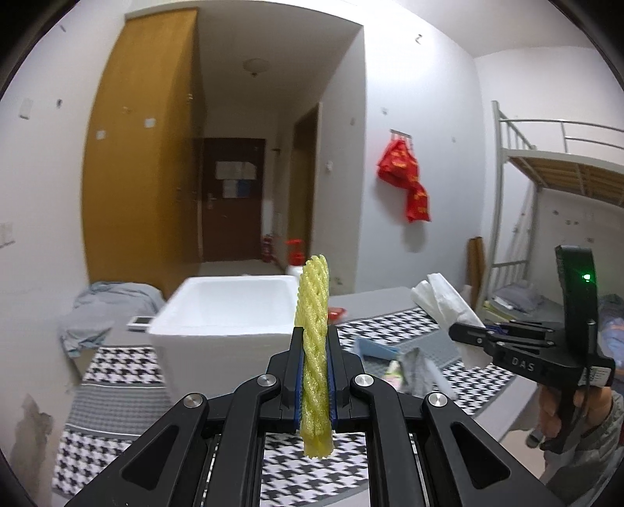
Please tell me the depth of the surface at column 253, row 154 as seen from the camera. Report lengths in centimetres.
Roughly 349.5 centimetres.
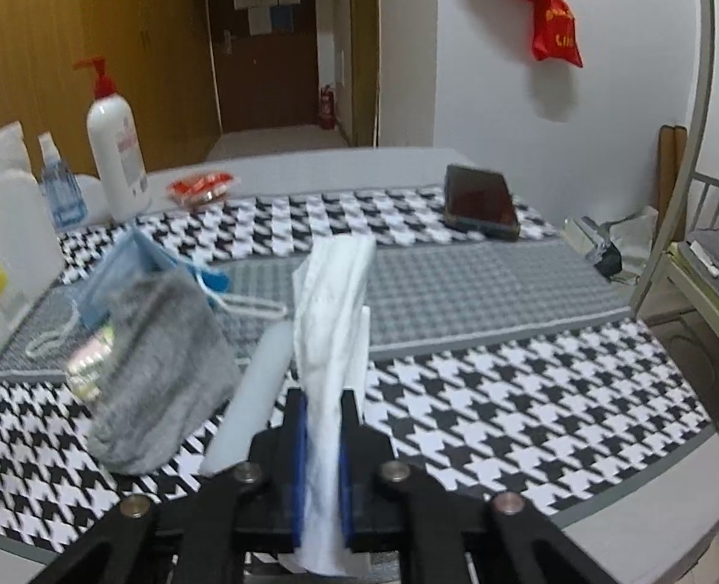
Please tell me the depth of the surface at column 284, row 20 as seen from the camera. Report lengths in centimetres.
Roughly 286.4 centimetres.
